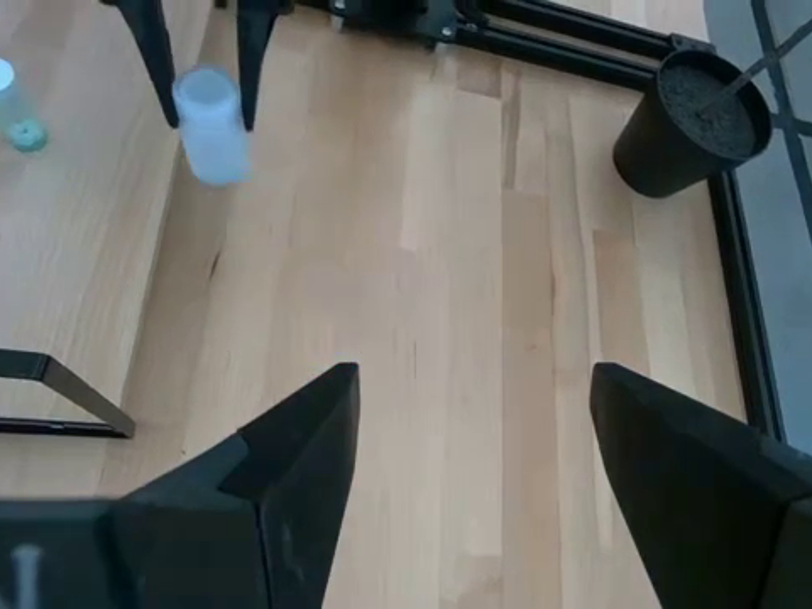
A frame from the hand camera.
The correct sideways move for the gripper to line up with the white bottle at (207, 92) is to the left.
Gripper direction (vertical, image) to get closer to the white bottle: up.
